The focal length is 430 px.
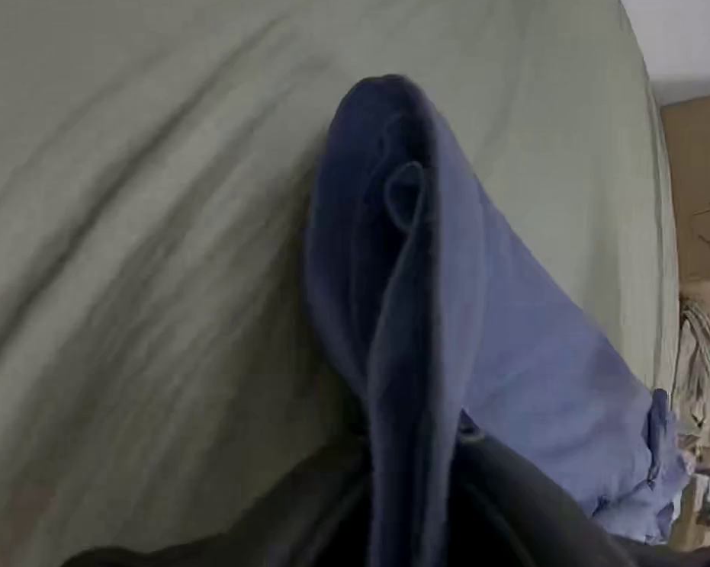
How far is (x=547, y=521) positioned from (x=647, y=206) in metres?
0.633

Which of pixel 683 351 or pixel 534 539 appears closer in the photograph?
pixel 534 539

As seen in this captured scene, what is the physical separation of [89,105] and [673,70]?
4.457 feet

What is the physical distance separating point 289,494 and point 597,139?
0.392 metres

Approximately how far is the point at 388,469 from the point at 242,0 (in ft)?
0.378

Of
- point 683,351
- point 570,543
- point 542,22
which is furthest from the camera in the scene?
point 683,351

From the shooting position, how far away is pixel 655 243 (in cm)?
55.3

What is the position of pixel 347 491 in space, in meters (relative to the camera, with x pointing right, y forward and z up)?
(-0.002, 0.079, -0.040)

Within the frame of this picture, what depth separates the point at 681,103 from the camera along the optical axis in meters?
0.966

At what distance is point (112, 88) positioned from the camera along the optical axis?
7.3 centimetres

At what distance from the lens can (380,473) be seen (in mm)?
83

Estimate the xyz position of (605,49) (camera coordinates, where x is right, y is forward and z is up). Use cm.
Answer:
(32.2, 44.0, 30.0)

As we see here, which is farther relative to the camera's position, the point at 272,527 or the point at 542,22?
the point at 542,22

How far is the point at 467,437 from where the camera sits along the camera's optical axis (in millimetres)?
89

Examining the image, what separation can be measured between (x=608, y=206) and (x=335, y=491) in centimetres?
37.5

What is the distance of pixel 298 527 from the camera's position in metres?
0.068

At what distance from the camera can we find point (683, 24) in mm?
741

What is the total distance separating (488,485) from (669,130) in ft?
4.414

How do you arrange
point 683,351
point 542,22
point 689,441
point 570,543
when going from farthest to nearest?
1. point 683,351
2. point 689,441
3. point 542,22
4. point 570,543

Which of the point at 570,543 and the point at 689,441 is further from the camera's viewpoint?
the point at 689,441

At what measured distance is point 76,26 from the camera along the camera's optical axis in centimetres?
6.5

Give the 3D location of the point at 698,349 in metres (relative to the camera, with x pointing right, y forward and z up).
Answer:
(0.774, 0.780, -0.179)

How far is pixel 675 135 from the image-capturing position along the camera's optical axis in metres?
0.960
